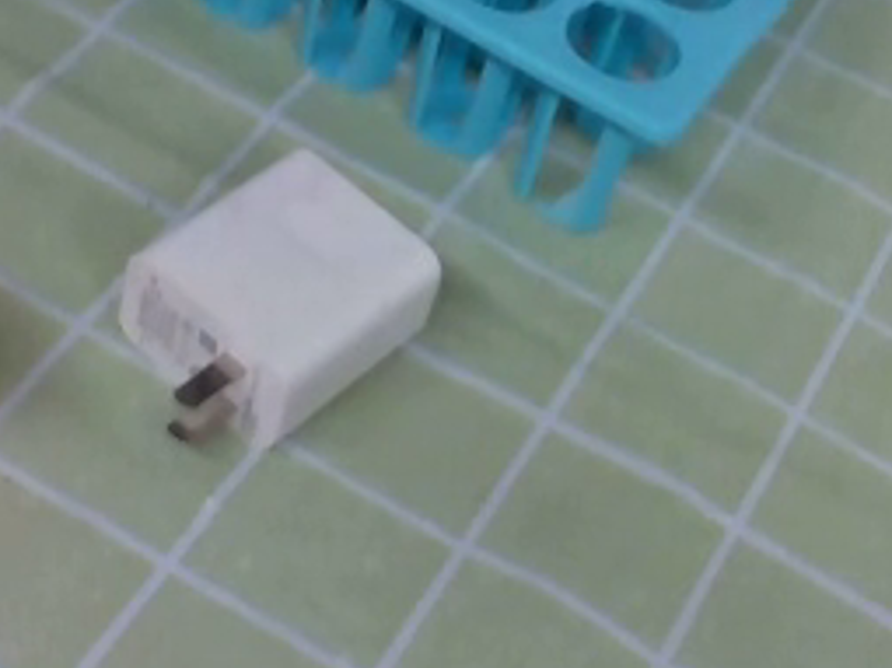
Prompt: Could a parallel gripper set to 100 mm close around the white charger near (288, 285)? (Y/N)
Response: Y

Prompt: Can you tell how far the white charger near (288, 285) is from the camera?
Response: Its depth is about 435 mm.

